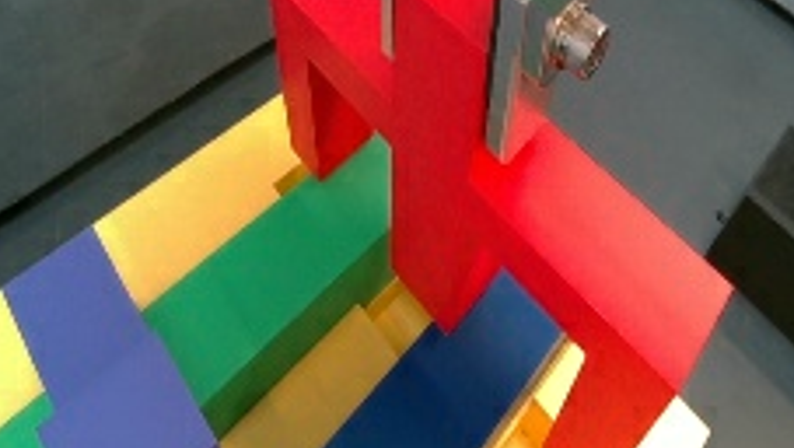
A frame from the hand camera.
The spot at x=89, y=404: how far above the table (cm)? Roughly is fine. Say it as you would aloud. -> Thirteen centimetres
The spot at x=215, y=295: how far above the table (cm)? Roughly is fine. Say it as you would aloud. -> Eight centimetres
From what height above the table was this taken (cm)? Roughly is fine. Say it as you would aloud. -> Twenty-six centimetres
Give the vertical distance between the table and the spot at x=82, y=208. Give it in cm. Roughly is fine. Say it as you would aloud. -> Zero centimetres
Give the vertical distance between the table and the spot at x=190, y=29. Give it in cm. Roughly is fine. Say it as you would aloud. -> Three centimetres
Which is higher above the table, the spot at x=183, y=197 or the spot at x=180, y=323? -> The spot at x=180, y=323
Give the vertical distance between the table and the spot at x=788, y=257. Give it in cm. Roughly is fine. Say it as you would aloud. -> Four centimetres
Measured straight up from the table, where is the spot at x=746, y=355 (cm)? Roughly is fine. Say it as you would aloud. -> Zero centimetres
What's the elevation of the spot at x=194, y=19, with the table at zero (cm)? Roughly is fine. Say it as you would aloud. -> Three centimetres
